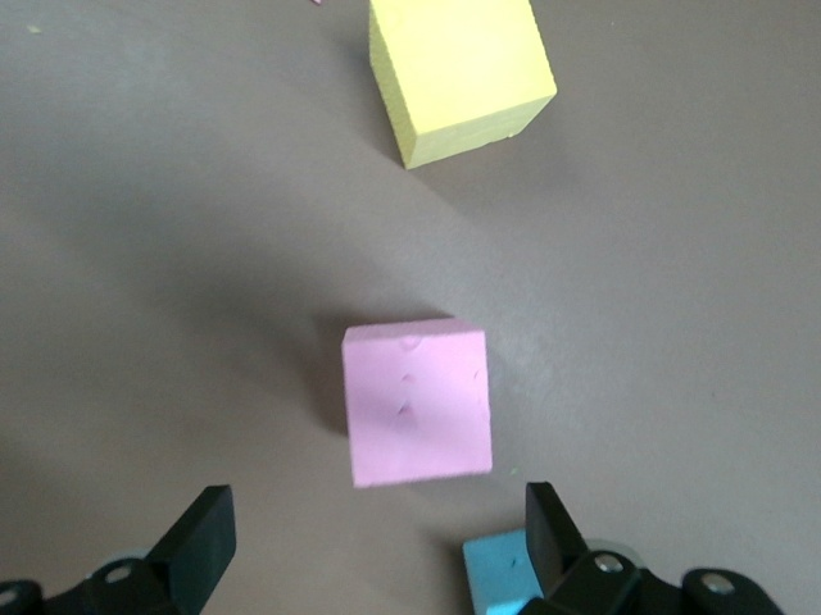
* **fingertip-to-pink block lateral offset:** 13 millimeters right
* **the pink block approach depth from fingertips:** 50 millimeters
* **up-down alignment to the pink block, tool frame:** 14 millimeters up
